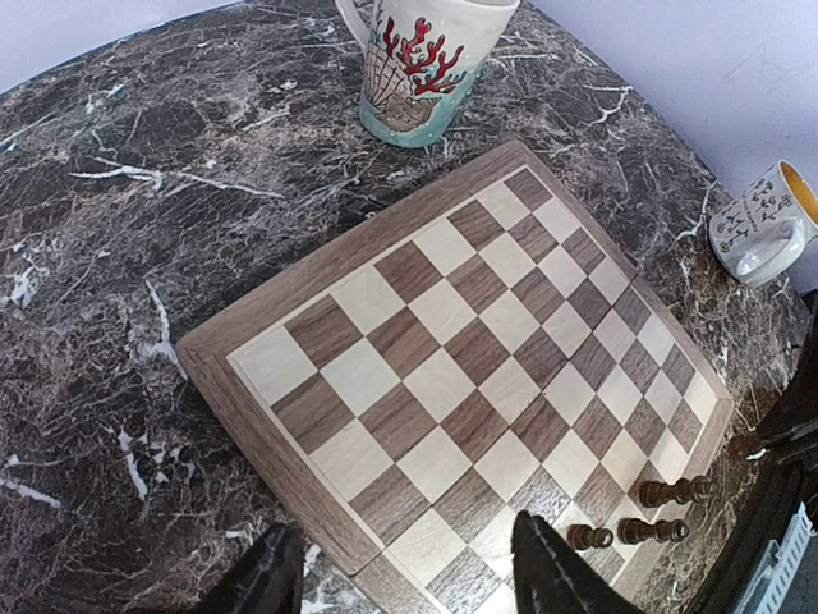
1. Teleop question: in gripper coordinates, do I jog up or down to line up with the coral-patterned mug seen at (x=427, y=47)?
up
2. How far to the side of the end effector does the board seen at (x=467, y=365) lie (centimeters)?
3.5 cm right
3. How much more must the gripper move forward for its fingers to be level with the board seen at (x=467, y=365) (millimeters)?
about 142 mm
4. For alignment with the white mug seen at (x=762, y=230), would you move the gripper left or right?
right
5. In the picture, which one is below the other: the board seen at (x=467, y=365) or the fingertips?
the fingertips
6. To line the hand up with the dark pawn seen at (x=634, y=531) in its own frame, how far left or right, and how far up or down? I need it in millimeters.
134 mm right and 114 mm down
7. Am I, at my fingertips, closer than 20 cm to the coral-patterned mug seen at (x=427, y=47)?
no
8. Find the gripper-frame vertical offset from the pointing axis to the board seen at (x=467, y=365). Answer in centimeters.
3.8 cm down
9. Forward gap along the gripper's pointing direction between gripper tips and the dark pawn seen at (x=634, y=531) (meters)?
about 0.074 m
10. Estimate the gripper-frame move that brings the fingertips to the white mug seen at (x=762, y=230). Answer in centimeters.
35.2 cm right, 2.6 cm up and 26.4 cm forward
